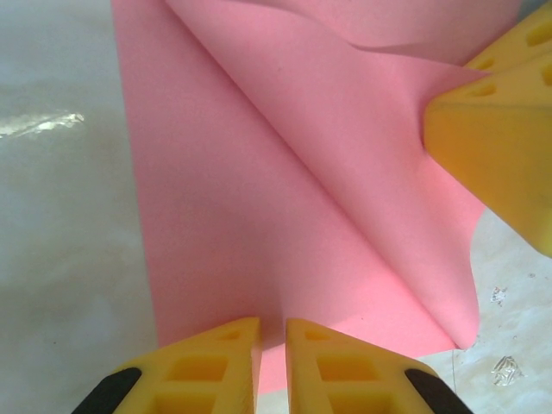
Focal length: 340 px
Is the distance from the camera to the point at 506,269 greater than the distance to the point at 211,95?
yes
How far from the camera would you say the point at 168,233 is in mm?
76
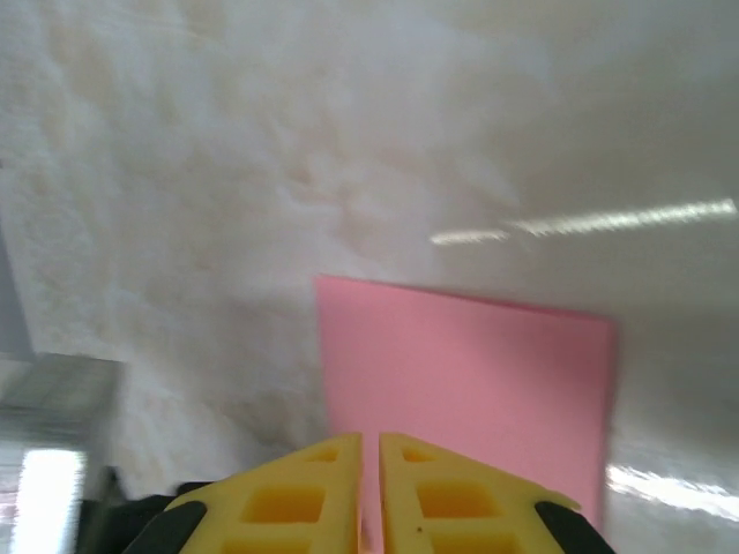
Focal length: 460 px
Is the distance from the camera to the point at 704,468 greater than the distance to the point at 117,27?
no
How far from the camera would you say the point at 218,166 is in mm?
183
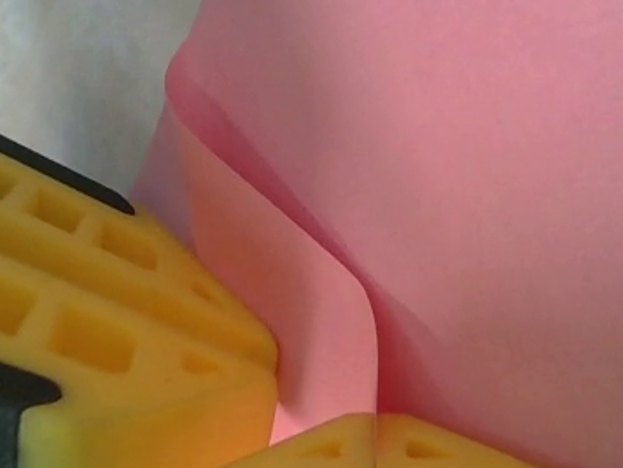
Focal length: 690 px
Is the distance from the camera to the point at 9,405 greater than the distance to the point at 277,339?
no
How far from the camera would you say the point at 324,97 is in mm?
98
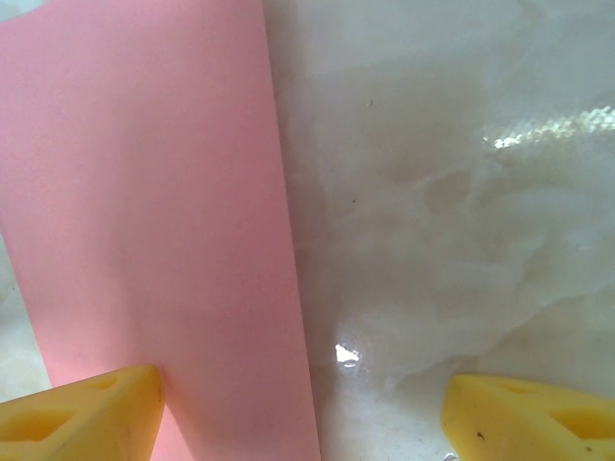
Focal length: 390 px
How far from the camera would you say the point at 317,260 is in mm?
84
